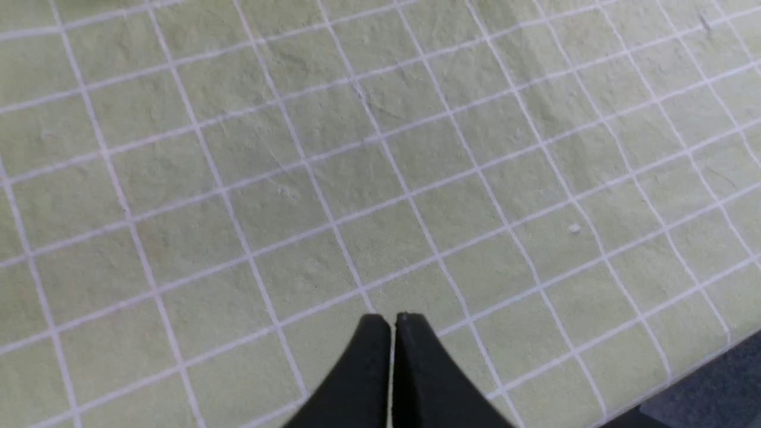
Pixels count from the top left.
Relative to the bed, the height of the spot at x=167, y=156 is 0 centimetres.
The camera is 29 centimetres above the bed.
